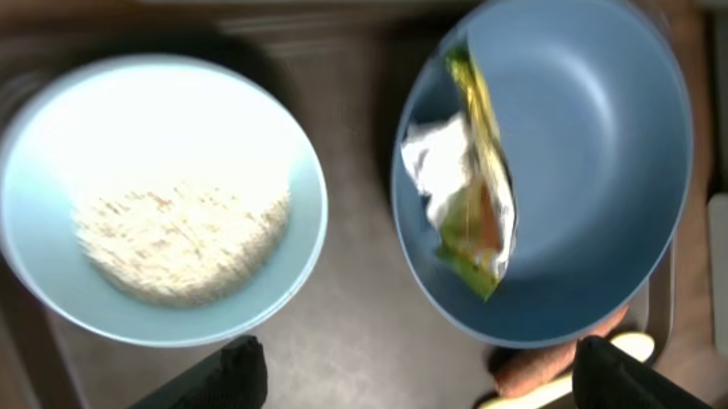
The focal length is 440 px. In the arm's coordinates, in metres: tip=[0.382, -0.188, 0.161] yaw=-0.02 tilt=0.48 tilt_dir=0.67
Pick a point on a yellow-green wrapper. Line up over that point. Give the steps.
Yellow-green wrapper: pixel (470, 193)
Spot straight below the gripper: (319, 241)
Gap right in the picture ~ 0.085 m
Gap up in the picture ~ 0.018 m
Picture right, in the arm's axes = (cos(yaw), sin(yaw)) = (cos(-0.02), sin(-0.02)) = (1.000, -0.020)
Picture up, in the arm's axes = (-sin(yaw), cos(yaw)) = (0.020, 1.000)
Move = gap right * picture right + gap up * picture up = 0.085 * (1.000, -0.020) + 0.018 * (0.020, 1.000) = (0.085, 0.016) m
Goal = tip + move = (0.382, -0.188) + (0.085, 0.016) = (0.467, -0.172) m
Distance to move = sqrt(0.085**2 + 0.016**2) = 0.086 m
Lined up before the move (within 0.02 m)? 0.086 >= 0.02, so no
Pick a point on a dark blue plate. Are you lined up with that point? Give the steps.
Dark blue plate: pixel (562, 165)
Spot straight below the gripper: (319, 241)
Gap right in the picture ~ 0.171 m
Gap up in the picture ~ 0.030 m
Picture right, in the arm's axes = (cos(yaw), sin(yaw)) = (cos(-0.02), sin(-0.02)) = (1.000, -0.020)
Picture up, in the arm's axes = (-sin(yaw), cos(yaw)) = (0.020, 1.000)
Move = gap right * picture right + gap up * picture up = 0.171 * (1.000, -0.020) + 0.030 * (0.020, 1.000) = (0.172, 0.027) m
Goal = tip + move = (0.382, -0.188) + (0.172, 0.027) = (0.554, -0.161) m
Distance to move = sqrt(0.172**2 + 0.027**2) = 0.174 m
Lined up (within 0.02 m)? 0.174 >= 0.02, so no
